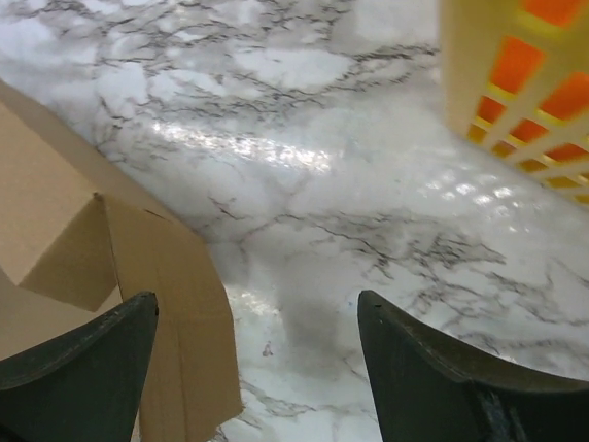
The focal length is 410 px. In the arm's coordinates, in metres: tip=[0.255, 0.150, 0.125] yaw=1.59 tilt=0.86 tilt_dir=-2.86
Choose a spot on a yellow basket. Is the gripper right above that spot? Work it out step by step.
Yellow basket: at (551, 31)
Going straight down, the gripper lands at: (314, 261)
Offset right in the picture ≈ 0.077 m
Offset up in the picture ≈ 0.062 m
Picture right, in the arm's axes = (cos(yaw), sin(yaw)) = (cos(1.59), sin(1.59)) = (-0.019, 1.000)
Picture up, in the arm's axes = (-sin(yaw), cos(yaw)) = (-1.000, -0.019)
Move = offset right × picture right + offset up × picture up = 0.077 × (-0.019, 1.000) + 0.062 × (-1.000, -0.019) = (-0.063, 0.076) m
New position = tip + move = (0.255, 0.150) + (-0.063, 0.076) = (0.192, 0.226) m
Length of the move = √((-0.063)² + 0.076²) = 0.099 m
Lined up (within 0.02 m)? 0.099 ≥ 0.02, so no
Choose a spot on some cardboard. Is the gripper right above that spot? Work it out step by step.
Cardboard: at (63, 227)
Going straight down, the gripper lands at: (314, 261)
Offset right in the picture ≈ -0.079 m
Offset up in the picture ≈ 0.025 m
Picture right, in the arm's axes = (cos(yaw), sin(yaw)) = (cos(1.59), sin(1.59)) = (-0.019, 1.000)
Picture up, in the arm's axes = (-sin(yaw), cos(yaw)) = (-1.000, -0.019)
Move = offset right × picture right + offset up × picture up = -0.079 × (-0.019, 1.000) + 0.025 × (-1.000, -0.019) = (-0.023, -0.079) m
New position = tip + move = (0.255, 0.150) + (-0.023, -0.079) = (0.232, 0.071) m
Length of the move = √((-0.023)² + (-0.079)²) = 0.082 m
Lined up (within 0.02 m)? 0.082 ≥ 0.02, so no
